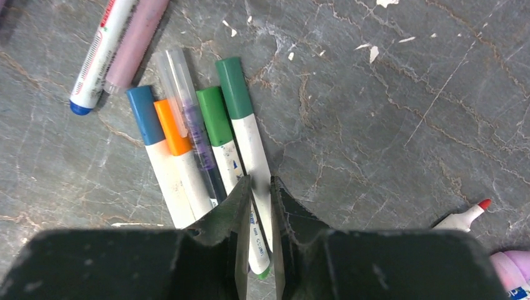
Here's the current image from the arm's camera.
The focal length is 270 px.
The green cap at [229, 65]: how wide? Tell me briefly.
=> roughly 1.2 cm
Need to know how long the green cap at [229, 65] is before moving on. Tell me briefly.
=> Around 3.0 cm long.
